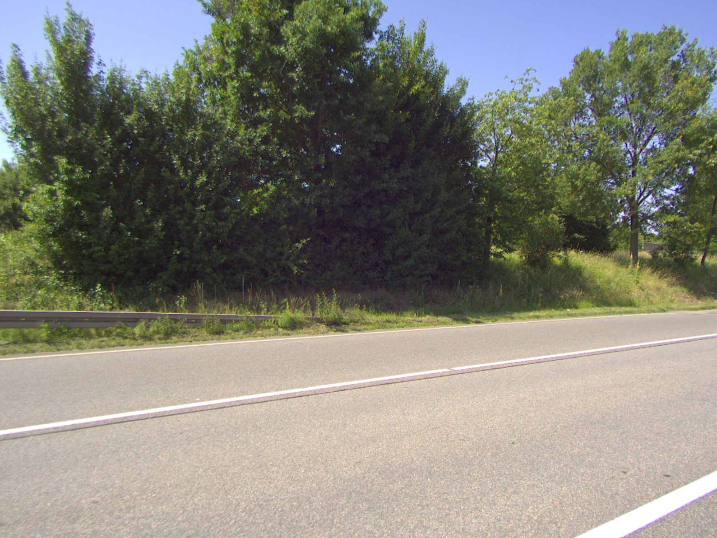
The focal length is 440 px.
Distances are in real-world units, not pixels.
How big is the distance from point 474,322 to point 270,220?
7.16 m

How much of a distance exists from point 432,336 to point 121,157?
925 centimetres

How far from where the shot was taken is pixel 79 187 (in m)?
11.3

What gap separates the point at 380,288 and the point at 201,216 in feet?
21.8

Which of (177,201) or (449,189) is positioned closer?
(177,201)

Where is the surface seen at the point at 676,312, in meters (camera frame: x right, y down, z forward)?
(12.22, 1.59, 17.49)

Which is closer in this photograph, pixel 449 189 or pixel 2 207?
pixel 449 189

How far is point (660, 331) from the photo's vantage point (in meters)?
11.3

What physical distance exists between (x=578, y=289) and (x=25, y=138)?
23.0m

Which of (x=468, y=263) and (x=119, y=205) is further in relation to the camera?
(x=468, y=263)

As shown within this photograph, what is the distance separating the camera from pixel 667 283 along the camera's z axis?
26.3 meters

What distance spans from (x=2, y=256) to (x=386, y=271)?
11.6m

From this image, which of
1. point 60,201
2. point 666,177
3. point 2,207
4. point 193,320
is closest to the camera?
point 193,320

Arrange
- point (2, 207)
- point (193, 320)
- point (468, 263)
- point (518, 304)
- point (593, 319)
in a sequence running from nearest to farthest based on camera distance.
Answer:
point (193, 320) < point (593, 319) < point (518, 304) < point (468, 263) < point (2, 207)

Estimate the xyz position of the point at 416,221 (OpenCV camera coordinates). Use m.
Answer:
(2.11, -1.66, 16.36)

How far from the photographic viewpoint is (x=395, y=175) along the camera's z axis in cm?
1677

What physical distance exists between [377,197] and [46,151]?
1003 cm

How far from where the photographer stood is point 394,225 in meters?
16.0

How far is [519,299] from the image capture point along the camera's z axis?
17688 mm

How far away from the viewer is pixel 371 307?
574 inches

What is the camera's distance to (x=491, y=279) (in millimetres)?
19738

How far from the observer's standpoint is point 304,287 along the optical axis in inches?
586

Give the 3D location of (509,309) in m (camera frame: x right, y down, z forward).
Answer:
(5.27, 1.36, 15.74)
